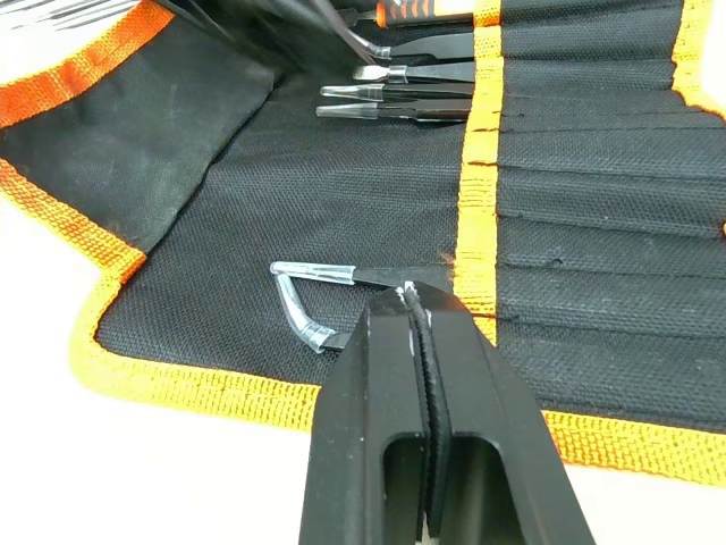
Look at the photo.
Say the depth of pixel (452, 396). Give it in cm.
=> I'd say 6.3 cm.
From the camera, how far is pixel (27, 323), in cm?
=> About 11.9 cm from the camera.
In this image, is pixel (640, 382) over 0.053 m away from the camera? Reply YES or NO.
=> YES
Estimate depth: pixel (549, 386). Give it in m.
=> About 0.092 m.
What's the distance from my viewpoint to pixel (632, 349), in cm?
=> That's 9.3 cm.
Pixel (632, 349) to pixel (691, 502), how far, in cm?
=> Around 2.9 cm.
